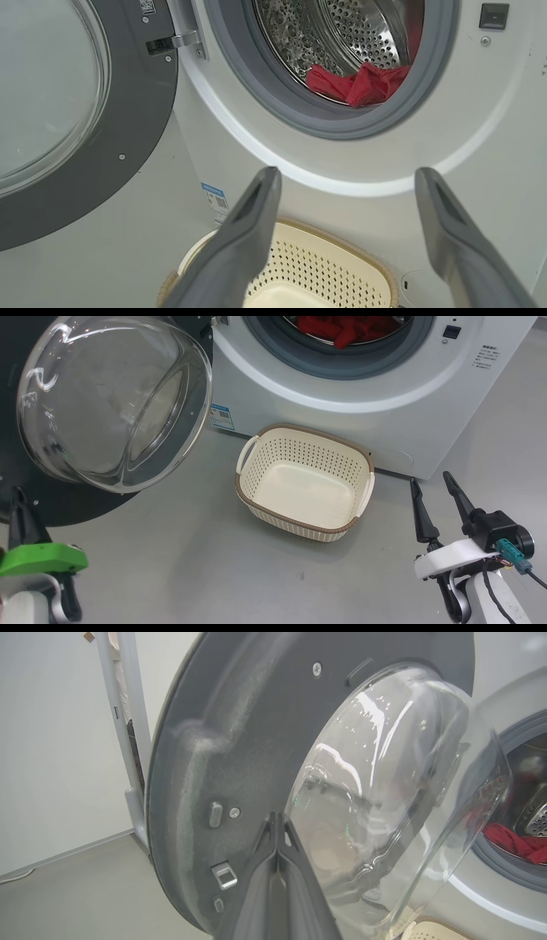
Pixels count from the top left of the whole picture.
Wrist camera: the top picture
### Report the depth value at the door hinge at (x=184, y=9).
Roughly 45.9 centimeters from the viewpoint.

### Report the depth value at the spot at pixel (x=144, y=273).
Roughly 68.2 centimeters from the viewpoint.

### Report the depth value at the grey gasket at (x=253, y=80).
Roughly 46.1 centimeters from the viewpoint.

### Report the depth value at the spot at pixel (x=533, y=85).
Roughly 23.6 centimeters from the viewpoint.

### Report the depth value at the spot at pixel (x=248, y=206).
Roughly 8.4 centimeters from the viewpoint.

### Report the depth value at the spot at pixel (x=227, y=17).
Roughly 44.3 centimeters from the viewpoint.

